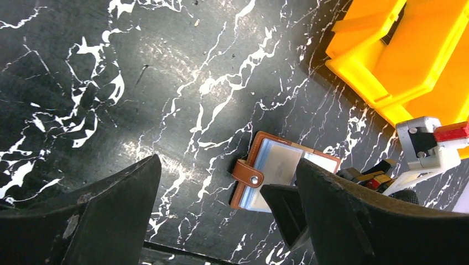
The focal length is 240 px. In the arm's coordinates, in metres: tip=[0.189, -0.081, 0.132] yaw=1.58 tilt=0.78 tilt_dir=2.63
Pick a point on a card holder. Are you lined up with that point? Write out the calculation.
Card holder: at (249, 176)
Where the gripper would land if lowered vertically: (177, 128)
Error right in the picture ~ 0.074 m
Error up in the picture ~ -0.058 m
Picture right, in the arm's axes = (cos(yaw), sin(yaw)) = (cos(1.58), sin(1.58)) = (-0.009, 1.000)
Picture up, in the arm's axes = (-sin(yaw), cos(yaw)) = (-1.000, -0.009)
Move = error right * picture right + error up * picture up = 0.074 * (-0.009, 1.000) + (-0.058) * (-1.000, -0.009) = (0.057, 0.075) m
New position = tip + move = (0.189, -0.081) + (0.057, 0.075) = (0.246, -0.006) m
Length of the move = sqrt(0.057**2 + 0.075**2) = 0.094 m
Lined up (within 0.02 m)? 0.094 >= 0.02, so no
